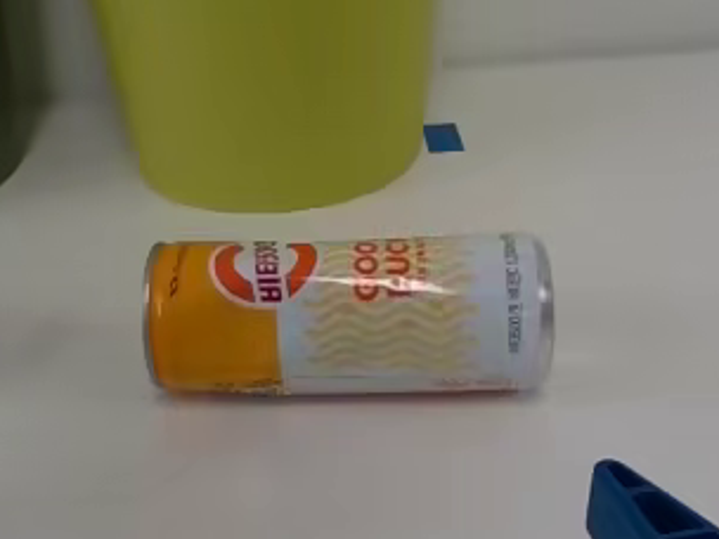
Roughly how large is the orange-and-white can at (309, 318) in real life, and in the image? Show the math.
Physical size ≈ 13.1 cm
Edges: (144, 323), (551, 312)
Size in the image = √((551 − 144)² + (323 − 312)²) = 407 px
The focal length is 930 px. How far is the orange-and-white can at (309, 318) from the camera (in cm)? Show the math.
Depth = focal length × physical size ÷ size in the image = 930 × 13.1 ÷ 407 = 29.9 cm
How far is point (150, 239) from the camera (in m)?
0.436
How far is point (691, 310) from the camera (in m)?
0.349
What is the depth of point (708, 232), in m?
0.396
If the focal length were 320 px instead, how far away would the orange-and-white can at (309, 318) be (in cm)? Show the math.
Depth = focal length × physical size ÷ size in the image = 320 × 13.1 ÷ 407 = 10.3 cm
